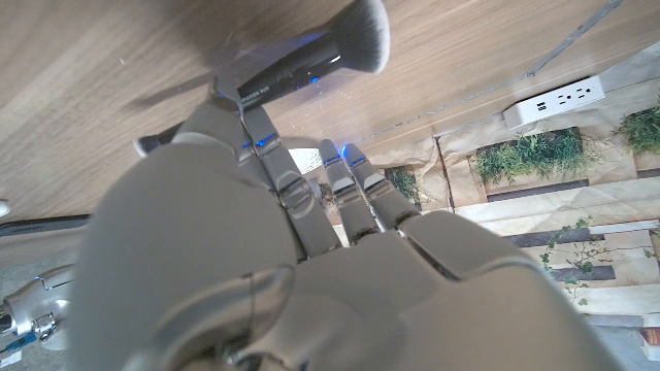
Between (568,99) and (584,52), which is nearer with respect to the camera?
(584,52)

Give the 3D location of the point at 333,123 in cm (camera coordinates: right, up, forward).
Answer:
(1.1, 7.5, 28.1)

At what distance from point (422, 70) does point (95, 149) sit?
0.915ft

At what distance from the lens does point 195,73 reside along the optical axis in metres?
0.13

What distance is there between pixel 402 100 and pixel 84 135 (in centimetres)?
29.0

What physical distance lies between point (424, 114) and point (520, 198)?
37.7cm

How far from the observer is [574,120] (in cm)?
52.5

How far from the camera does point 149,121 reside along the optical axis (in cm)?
16.2

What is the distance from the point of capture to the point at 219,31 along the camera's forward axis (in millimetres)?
108

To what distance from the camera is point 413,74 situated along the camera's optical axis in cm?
21.6

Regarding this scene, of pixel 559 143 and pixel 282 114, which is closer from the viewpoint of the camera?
pixel 282 114

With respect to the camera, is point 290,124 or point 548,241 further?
point 548,241

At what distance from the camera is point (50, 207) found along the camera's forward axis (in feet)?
0.90

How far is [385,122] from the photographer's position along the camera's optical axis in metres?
0.34

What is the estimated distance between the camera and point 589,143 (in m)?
0.52

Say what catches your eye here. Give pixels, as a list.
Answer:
- makeup brush [308, 57]

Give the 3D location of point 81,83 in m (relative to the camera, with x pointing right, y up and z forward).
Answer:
(-0.120, 0.049, 0.115)

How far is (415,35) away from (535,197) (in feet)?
1.95
